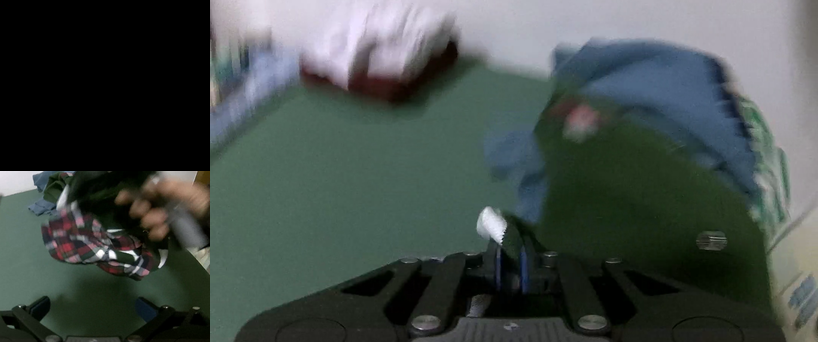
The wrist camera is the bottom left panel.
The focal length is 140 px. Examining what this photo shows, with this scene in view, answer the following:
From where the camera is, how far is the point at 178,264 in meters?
0.30

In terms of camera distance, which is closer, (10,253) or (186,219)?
(186,219)

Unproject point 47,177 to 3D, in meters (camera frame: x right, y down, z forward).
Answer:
(-0.195, -0.285, 0.409)

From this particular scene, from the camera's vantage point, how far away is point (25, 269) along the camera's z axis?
0.22 m

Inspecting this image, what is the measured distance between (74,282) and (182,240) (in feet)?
0.55

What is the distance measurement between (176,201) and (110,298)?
16.1cm

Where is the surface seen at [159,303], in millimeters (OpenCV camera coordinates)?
(93, 77, 216)

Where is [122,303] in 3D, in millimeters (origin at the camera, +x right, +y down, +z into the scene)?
(28, 71, 206)

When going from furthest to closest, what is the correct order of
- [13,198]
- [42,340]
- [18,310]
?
[13,198], [18,310], [42,340]

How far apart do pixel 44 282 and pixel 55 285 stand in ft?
0.07

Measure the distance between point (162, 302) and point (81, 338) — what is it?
19.7 centimetres

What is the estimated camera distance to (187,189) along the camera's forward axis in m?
0.10

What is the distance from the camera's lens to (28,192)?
46.9cm

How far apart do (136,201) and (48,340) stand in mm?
141

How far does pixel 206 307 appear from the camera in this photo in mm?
226

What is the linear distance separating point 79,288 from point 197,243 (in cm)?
17.3

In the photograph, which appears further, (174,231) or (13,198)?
(13,198)

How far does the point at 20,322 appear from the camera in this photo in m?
0.07

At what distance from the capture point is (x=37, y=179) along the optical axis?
41.0cm

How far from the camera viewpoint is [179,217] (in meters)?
0.12

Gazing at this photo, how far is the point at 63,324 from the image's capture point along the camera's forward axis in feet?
0.53

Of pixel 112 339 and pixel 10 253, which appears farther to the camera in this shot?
pixel 10 253

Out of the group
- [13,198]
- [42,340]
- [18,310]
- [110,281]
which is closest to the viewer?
[42,340]
